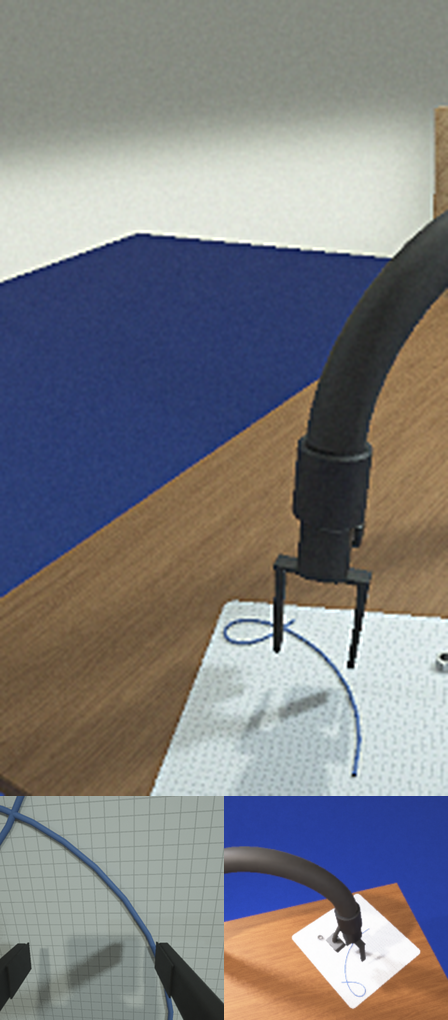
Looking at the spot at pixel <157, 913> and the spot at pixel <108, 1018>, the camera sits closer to the spot at pixel <157, 913>.
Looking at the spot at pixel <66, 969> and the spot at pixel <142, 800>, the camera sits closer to the spot at pixel <142, 800>.
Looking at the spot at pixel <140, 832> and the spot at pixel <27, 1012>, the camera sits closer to the spot at pixel <140, 832>.
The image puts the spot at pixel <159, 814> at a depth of 4.9 inches.
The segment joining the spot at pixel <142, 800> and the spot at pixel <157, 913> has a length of 2.8 inches.
